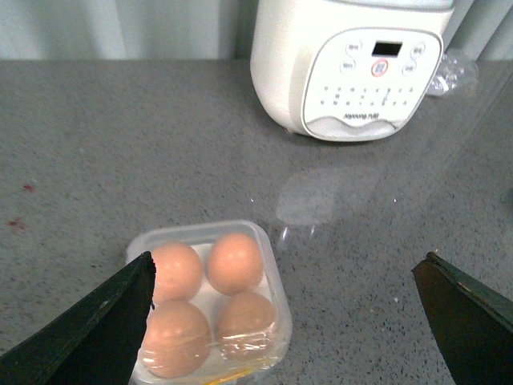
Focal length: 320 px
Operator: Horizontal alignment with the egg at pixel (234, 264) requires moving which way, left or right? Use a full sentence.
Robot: To bring the tool in line with the egg at pixel (234, 264), nudge it left.
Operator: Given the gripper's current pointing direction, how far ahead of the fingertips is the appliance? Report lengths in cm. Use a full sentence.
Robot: The appliance lies ahead of the gripper tips, along the gripper axis, by 26.4 centimeters.
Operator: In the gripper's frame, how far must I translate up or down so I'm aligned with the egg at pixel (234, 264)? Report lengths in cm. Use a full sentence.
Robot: The TCP, moving up or down in the gripper's frame to center on the egg at pixel (234, 264), needs to go 7.2 centimeters down.
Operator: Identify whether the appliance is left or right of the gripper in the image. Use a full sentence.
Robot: For alignment with the appliance, the direction of travel is right.
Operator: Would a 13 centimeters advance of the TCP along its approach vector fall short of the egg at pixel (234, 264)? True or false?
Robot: False.
